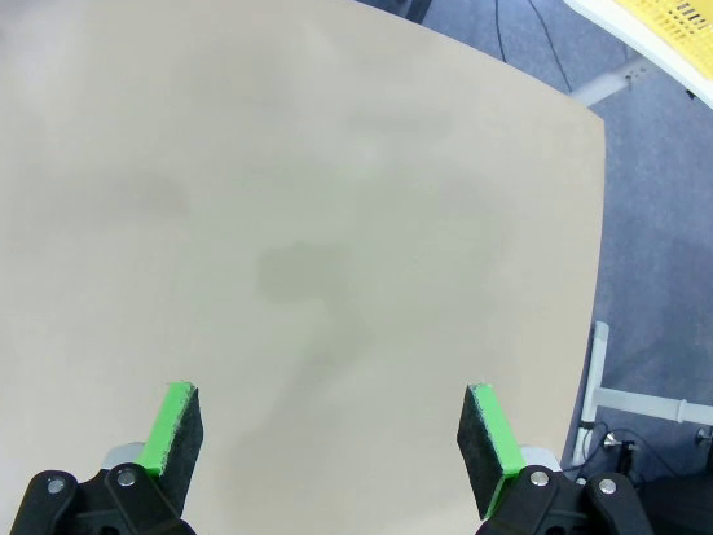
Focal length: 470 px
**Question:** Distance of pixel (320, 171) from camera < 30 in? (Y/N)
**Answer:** Y

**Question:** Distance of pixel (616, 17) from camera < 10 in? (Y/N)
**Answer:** N

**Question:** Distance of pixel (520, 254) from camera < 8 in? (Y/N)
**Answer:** N

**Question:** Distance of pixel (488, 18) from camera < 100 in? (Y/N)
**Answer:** Y

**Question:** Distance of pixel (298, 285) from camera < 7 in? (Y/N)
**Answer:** N

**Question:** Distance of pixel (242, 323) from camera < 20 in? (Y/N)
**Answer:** Y

